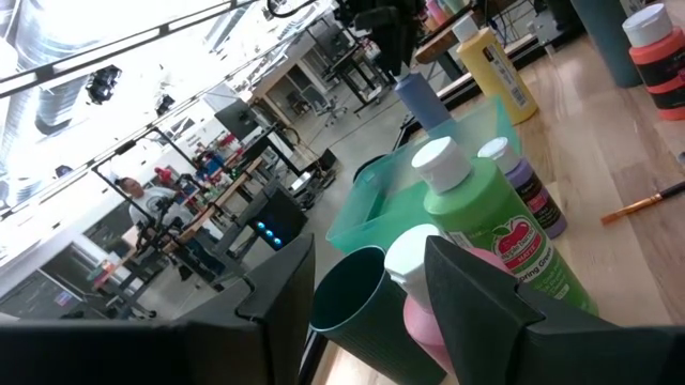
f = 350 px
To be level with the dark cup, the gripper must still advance 3.9 in.
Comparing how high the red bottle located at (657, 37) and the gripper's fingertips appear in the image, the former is higher.
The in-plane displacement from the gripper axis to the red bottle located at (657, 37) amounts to 9.6 in right and 3.2 in up.
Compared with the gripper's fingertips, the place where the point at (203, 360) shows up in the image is lower.
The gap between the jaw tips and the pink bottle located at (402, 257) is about 1.1 in.
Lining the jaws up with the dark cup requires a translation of 0.8 in right and 5.3 in down.
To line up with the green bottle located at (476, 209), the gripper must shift right.
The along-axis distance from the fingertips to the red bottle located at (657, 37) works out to 8.3 in.
